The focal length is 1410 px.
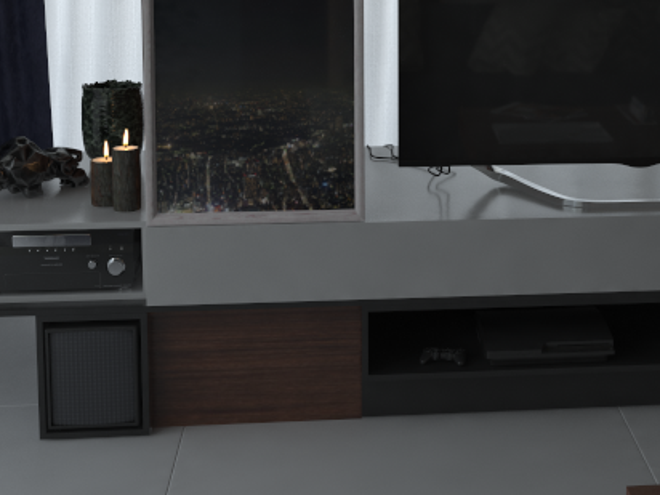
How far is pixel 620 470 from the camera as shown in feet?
10.5

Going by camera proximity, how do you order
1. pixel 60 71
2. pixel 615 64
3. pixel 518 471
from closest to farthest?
pixel 518 471 < pixel 615 64 < pixel 60 71

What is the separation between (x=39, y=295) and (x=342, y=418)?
2.53 ft

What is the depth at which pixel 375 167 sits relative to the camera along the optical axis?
3.93m

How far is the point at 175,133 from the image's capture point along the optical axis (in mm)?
3336

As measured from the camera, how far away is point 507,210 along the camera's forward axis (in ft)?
11.3

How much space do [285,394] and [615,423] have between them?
0.80 metres

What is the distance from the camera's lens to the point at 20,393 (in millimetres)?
3809

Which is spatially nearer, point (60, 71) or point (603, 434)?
point (603, 434)

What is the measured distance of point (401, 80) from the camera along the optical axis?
348cm

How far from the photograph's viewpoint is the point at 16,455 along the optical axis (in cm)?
344

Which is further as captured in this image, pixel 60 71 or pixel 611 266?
pixel 60 71

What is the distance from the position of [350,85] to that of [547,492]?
39.9 inches

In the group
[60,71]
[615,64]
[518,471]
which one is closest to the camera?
[518,471]

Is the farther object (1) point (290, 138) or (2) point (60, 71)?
(2) point (60, 71)

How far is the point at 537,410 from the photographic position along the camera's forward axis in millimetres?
3558

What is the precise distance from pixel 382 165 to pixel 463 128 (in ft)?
1.56

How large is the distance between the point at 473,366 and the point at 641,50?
882 mm

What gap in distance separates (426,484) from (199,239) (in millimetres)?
764

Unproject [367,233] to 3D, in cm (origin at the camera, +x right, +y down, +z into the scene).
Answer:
(9, -3, 337)

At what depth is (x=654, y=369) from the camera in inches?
136

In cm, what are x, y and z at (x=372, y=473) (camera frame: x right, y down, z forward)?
(10, 49, 326)

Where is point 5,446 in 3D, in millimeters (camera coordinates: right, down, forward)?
(-733, 443, 3492)
